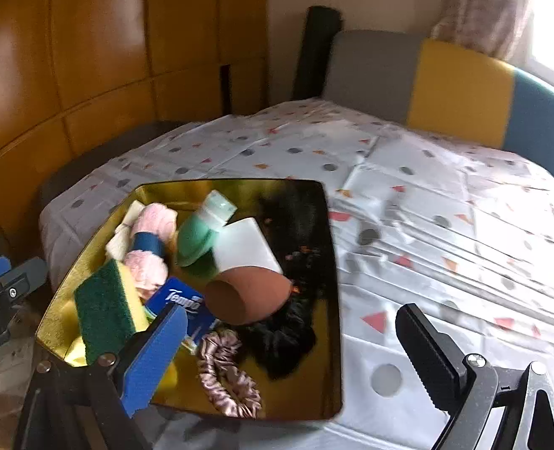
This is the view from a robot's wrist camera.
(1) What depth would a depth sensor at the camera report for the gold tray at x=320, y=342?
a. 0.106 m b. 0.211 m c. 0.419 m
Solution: b
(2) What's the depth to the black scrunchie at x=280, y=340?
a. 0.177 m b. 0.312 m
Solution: a
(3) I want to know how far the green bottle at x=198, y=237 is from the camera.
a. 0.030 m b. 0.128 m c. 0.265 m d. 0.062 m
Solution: c
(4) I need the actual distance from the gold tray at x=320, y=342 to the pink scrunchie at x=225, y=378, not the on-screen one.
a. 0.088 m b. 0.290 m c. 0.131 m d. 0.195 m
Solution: a
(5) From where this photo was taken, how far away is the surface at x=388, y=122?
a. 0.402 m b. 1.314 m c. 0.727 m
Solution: c
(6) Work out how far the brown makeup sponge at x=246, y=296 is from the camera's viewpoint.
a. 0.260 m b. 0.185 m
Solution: b
